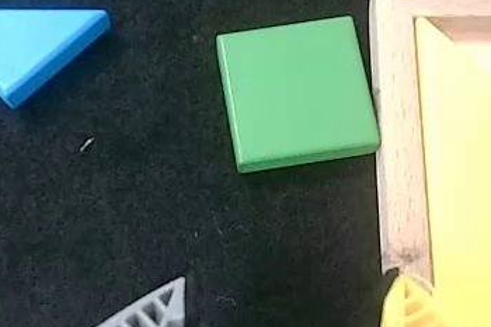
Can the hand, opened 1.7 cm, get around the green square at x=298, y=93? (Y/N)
N
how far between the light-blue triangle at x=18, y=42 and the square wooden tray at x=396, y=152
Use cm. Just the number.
9.7
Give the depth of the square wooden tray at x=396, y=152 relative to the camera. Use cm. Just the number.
15.4
